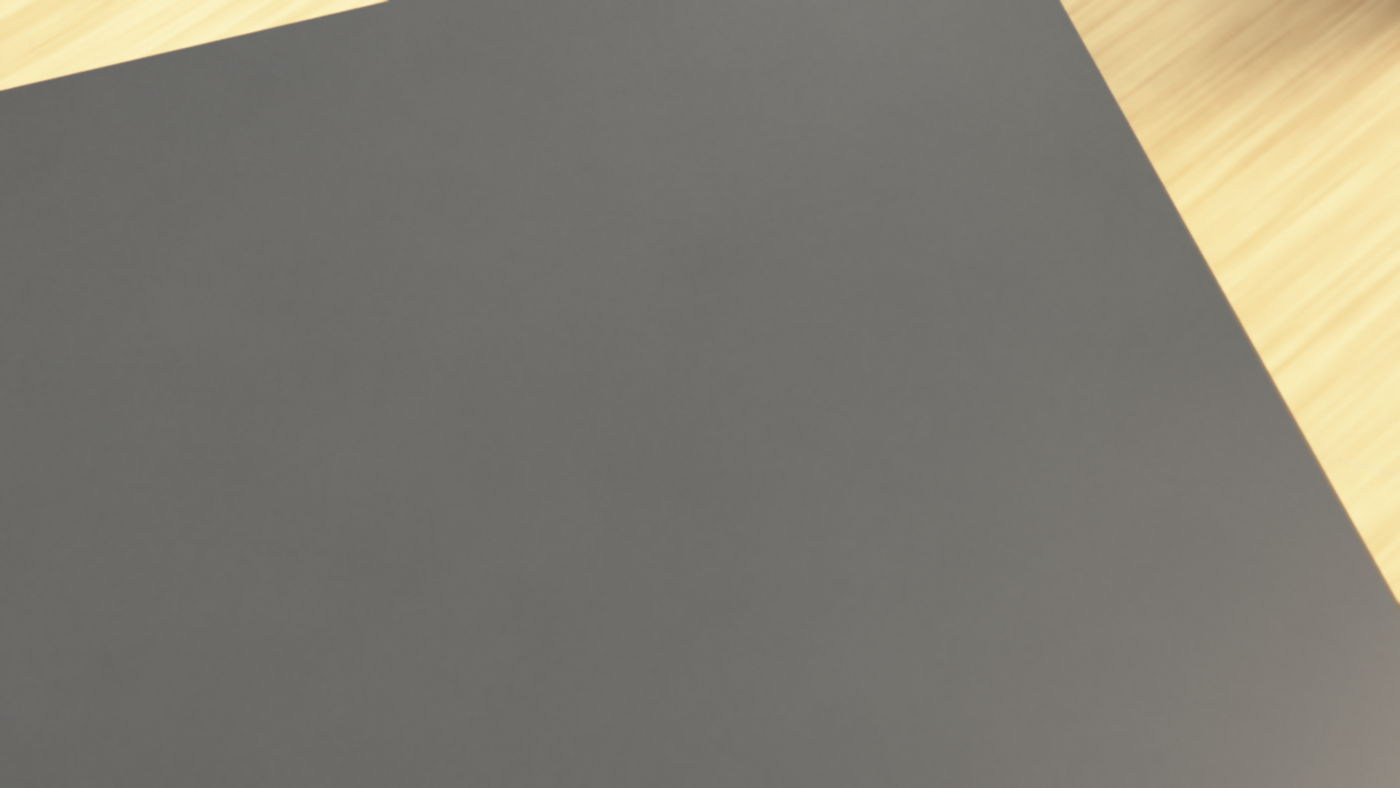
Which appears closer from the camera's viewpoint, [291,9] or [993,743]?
[993,743]

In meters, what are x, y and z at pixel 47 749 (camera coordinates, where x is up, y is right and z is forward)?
(-0.037, -0.067, 0.237)

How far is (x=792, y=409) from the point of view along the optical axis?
10.18 inches

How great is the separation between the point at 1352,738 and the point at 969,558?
0.043 meters

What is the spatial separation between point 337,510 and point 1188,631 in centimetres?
9.3

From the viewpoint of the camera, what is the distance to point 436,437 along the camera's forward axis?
0.258m

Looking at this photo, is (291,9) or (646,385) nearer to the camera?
(646,385)

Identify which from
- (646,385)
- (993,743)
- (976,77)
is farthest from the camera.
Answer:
(976,77)

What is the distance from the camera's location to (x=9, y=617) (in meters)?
0.246

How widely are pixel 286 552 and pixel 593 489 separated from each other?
34mm

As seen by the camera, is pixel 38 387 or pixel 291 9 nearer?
pixel 38 387

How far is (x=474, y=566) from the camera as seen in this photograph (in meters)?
0.248

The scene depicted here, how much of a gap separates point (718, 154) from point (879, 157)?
2.0 cm

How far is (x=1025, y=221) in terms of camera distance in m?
0.274

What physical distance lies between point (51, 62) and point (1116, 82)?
15.8 cm

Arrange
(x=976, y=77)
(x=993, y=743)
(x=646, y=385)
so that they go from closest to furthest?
(x=993, y=743) → (x=646, y=385) → (x=976, y=77)

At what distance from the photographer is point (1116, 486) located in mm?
251

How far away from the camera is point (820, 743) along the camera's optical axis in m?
0.234

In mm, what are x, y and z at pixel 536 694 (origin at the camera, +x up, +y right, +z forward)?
(-31, -17, 238)

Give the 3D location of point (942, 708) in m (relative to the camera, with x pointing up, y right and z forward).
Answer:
(-0.032, 0.025, 0.235)

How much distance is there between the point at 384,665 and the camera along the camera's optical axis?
241 mm

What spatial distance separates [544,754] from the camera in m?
0.234

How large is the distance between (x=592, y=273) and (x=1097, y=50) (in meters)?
0.103
